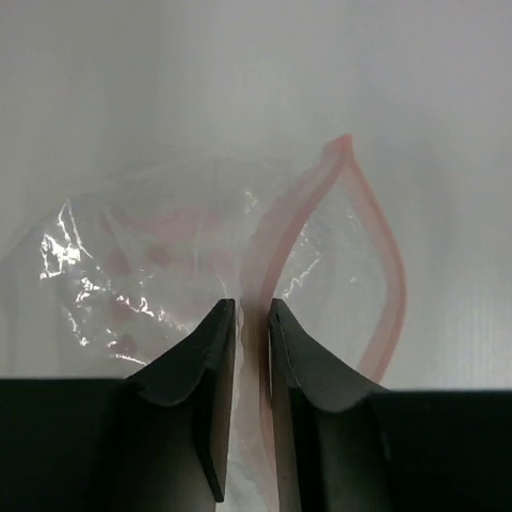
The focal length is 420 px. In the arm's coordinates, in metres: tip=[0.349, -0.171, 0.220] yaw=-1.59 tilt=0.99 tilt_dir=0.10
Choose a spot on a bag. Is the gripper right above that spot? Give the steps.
Bag: at (120, 272)
Spot straight below the gripper: (294, 306)
Gap right in the picture ≈ -0.158 m
Gap up in the picture ≈ 0.031 m
Picture right, in the arm's axes = (cos(yaw), sin(yaw)) = (cos(-1.59), sin(-1.59)) = (-0.019, -1.000)
Picture up, in the arm's axes = (-sin(yaw), cos(yaw)) = (1.000, -0.019)
Move = gap right × picture right + gap up × picture up = -0.158 × (-0.019, -1.000) + 0.031 × (1.000, -0.019) = (0.034, 0.157) m
Target = tip + move = (0.349, -0.171) + (0.034, 0.157) = (0.383, -0.014) m
Distance to move = √(0.034² + 0.157²) = 0.161 m
Lined up (within 0.02 m)? 0.161 ≥ 0.02, so no
